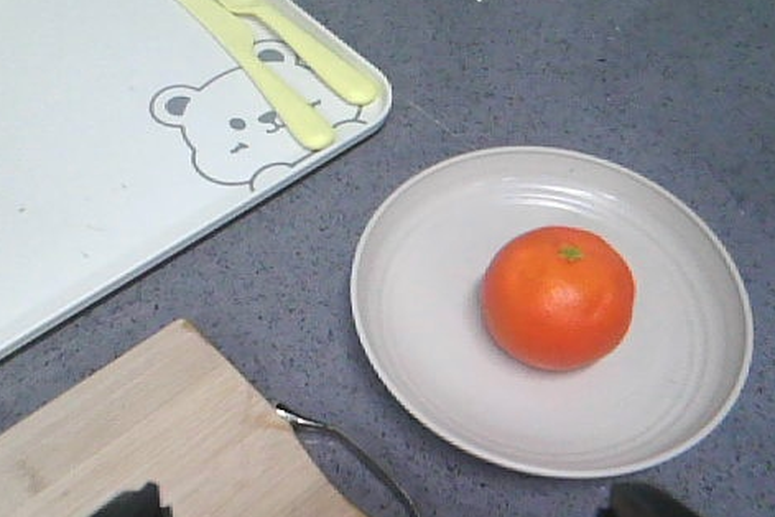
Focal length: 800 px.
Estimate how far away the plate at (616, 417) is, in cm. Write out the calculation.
Physical span ≈ 19.8 cm
Edge pixels: (355, 252), (746, 372)
Apparent span = √((746 − 355)² + (372 − 252)²) = 409 px
Distance = focal length × physical span / apparent span = 800 × 19.8 / 409 = 38.7 cm
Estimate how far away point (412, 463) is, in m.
0.381
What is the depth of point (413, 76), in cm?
52.2
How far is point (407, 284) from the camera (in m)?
0.432
